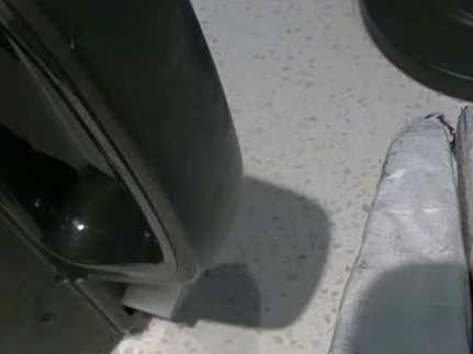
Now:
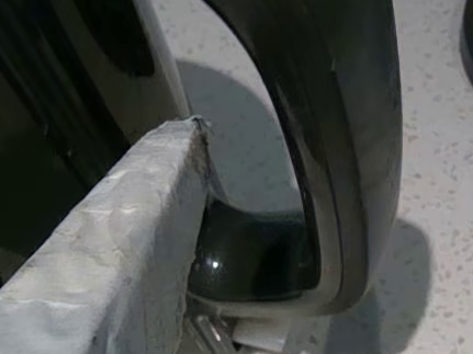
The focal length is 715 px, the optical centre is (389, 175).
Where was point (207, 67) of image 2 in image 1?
hidden
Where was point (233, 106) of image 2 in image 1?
hidden
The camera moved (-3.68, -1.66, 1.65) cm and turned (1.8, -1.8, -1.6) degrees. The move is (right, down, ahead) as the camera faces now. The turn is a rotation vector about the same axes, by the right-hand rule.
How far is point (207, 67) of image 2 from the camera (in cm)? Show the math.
Same point in image 1: hidden, so can't triangulate
Estimated depth ≈ 35.0 cm
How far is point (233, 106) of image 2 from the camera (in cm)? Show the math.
Same point in image 1: hidden, so can't triangulate
Estimated depth ≈ 33.9 cm
